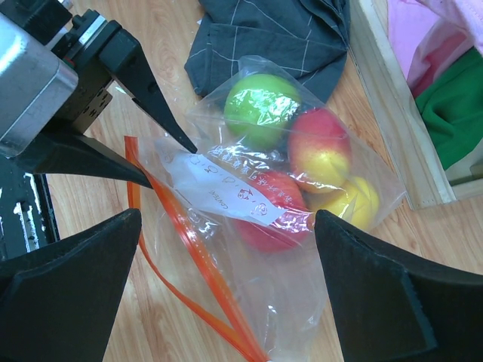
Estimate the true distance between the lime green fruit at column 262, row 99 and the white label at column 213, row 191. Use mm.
102
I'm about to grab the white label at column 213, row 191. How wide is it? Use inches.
1.5
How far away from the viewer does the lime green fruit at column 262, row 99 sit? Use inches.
11.0
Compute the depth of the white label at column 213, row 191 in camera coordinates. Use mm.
245
